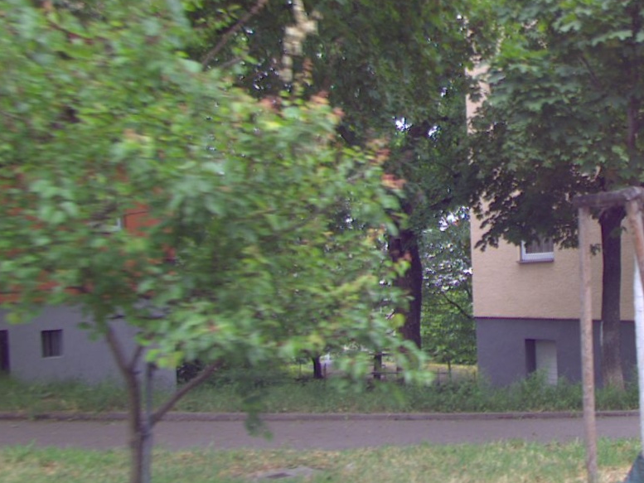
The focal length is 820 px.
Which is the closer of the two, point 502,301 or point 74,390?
point 74,390

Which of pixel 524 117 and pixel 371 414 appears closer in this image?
pixel 524 117

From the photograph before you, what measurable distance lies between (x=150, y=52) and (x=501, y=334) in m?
15.4

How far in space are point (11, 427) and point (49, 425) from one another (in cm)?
36

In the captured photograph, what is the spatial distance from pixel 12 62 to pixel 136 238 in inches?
29.2

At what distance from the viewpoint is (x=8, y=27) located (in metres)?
3.12

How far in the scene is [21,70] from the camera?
3.59 metres

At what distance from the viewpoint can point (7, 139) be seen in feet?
13.3

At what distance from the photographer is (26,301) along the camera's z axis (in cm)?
360

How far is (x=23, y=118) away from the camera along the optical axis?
3.85 meters

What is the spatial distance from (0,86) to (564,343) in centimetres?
1395

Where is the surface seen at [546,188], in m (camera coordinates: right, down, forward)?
(2.89, -0.67, 10.33)

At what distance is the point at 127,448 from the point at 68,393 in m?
2.69

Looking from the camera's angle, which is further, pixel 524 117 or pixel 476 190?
pixel 476 190

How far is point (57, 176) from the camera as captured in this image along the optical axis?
3.71m

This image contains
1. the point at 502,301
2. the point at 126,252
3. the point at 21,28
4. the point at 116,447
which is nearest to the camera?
the point at 21,28

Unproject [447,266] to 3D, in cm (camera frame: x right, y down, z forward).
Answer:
(598, 112, 3853)

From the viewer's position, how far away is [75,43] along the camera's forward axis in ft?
11.0

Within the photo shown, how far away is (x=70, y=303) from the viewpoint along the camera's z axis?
3598 millimetres

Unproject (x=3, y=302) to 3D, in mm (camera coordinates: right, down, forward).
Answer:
(-1321, 263, 3766)

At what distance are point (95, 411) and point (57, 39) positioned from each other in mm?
6991

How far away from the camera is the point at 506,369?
1748cm

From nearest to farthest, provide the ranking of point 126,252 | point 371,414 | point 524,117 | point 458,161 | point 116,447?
point 126,252 → point 524,117 → point 116,447 → point 371,414 → point 458,161
